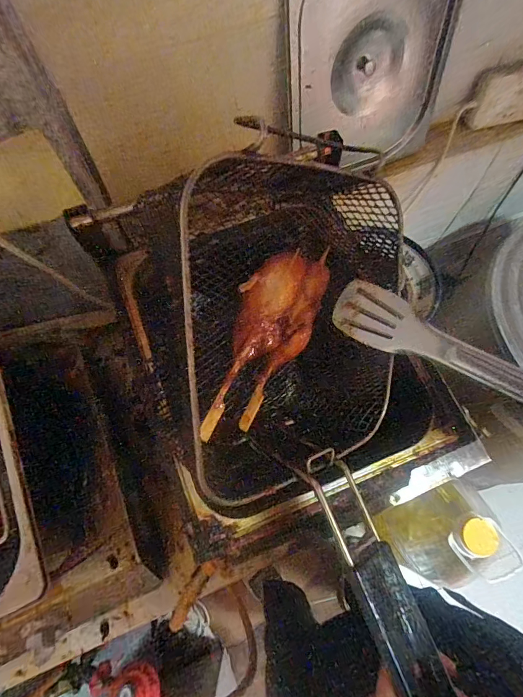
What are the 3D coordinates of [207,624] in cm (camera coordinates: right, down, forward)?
(-17.4, 88.7, 119.6)

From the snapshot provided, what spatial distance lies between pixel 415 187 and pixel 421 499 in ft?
3.29

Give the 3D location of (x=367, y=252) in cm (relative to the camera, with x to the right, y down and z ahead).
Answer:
(8.9, -8.1, 31.3)

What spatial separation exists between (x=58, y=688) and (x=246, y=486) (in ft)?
2.26

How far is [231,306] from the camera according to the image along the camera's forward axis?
1.058 feet

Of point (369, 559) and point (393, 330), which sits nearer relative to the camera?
point (369, 559)

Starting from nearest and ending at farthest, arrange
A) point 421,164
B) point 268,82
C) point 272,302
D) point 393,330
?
1. point 393,330
2. point 272,302
3. point 268,82
4. point 421,164

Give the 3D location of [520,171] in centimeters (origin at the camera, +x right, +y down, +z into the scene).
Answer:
(59.8, -41.0, 86.2)

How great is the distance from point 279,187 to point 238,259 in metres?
0.07

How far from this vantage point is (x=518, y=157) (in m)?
0.81

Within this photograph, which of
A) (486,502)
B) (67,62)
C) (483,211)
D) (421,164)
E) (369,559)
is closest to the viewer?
(369,559)

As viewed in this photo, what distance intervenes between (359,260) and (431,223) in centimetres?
75.3

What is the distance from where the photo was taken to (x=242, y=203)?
1.033 ft

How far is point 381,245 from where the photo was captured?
0.30 meters

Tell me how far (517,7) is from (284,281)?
73.7 centimetres

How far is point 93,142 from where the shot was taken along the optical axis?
0.52m

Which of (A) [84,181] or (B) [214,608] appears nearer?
(A) [84,181]

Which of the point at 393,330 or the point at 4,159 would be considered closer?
the point at 393,330

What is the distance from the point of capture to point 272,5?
0.47 meters

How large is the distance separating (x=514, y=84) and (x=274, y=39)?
493 mm

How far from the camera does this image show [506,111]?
0.72 meters

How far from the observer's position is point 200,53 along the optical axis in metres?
0.49

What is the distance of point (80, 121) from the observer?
19.49 inches
